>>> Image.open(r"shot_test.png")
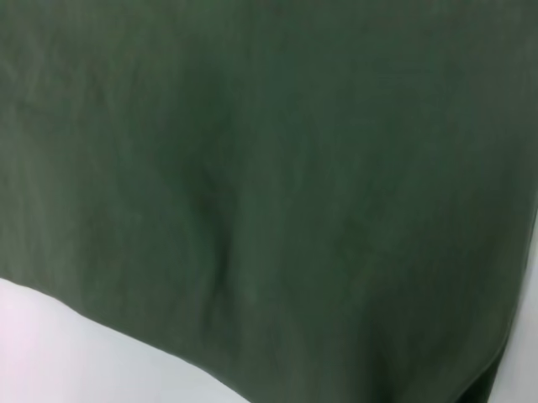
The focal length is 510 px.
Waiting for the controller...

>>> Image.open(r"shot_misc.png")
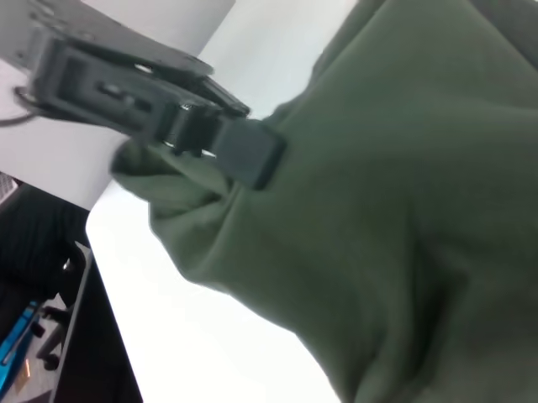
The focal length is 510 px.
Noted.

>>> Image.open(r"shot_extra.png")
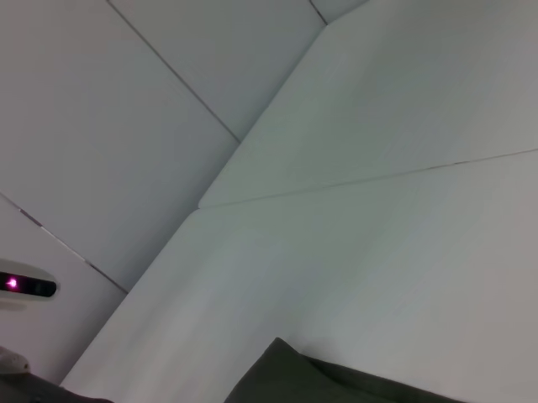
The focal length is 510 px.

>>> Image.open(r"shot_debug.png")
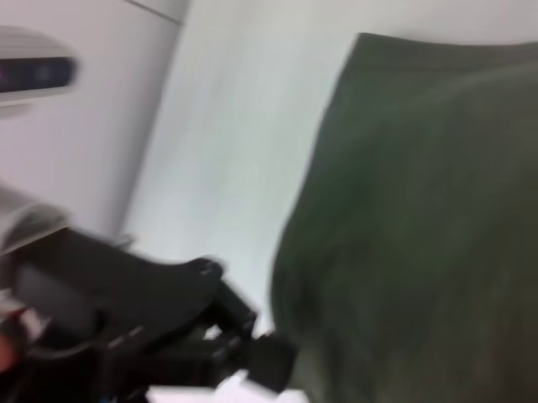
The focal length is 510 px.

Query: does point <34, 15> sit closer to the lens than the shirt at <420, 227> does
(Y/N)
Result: N.
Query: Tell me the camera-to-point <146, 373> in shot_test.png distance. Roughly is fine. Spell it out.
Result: Twenty-seven centimetres.
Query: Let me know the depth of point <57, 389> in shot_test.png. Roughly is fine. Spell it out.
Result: Thirty-one centimetres.
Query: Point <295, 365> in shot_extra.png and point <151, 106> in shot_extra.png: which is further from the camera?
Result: Point <151, 106> in shot_extra.png.
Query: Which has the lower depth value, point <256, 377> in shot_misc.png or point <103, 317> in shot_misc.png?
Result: Point <256, 377> in shot_misc.png.
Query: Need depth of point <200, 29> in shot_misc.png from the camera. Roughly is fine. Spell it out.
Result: Sixty-seven centimetres.
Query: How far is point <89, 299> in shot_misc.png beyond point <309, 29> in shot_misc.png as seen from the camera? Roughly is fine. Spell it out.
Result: Eleven centimetres.
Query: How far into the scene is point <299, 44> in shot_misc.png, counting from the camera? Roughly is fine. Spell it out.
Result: Forty-eight centimetres.
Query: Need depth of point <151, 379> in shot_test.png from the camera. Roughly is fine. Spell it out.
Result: Twenty-seven centimetres.
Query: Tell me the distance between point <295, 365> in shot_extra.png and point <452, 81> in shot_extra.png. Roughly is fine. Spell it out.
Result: Forty-three centimetres.
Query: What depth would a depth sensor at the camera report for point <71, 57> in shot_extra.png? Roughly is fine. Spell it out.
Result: Ninety-six centimetres.
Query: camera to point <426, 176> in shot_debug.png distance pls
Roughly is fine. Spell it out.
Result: Twenty-six centimetres.
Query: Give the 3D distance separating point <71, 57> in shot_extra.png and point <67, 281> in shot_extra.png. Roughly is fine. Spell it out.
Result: Forty-two centimetres.
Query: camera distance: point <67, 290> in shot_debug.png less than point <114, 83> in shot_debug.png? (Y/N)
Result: Y.
